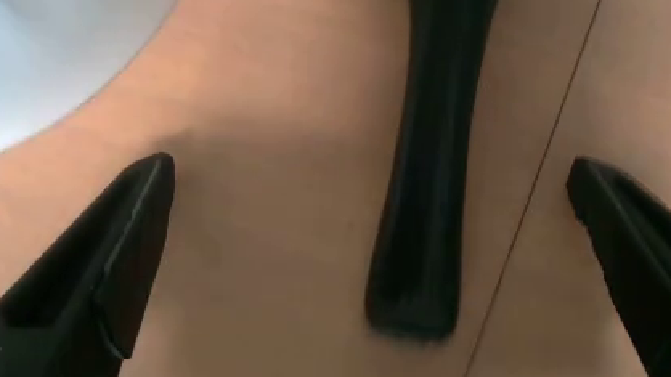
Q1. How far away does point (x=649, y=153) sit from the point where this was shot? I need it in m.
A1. Roughly 0.128 m from the viewpoint.

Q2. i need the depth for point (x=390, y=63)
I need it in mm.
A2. Close to 127 mm.

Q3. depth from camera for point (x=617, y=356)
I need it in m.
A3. It's roughly 0.124 m from the lens.

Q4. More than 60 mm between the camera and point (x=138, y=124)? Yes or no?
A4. yes

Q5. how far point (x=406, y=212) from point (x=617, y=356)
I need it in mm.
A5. ~62 mm

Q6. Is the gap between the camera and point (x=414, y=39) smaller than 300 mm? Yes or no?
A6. yes

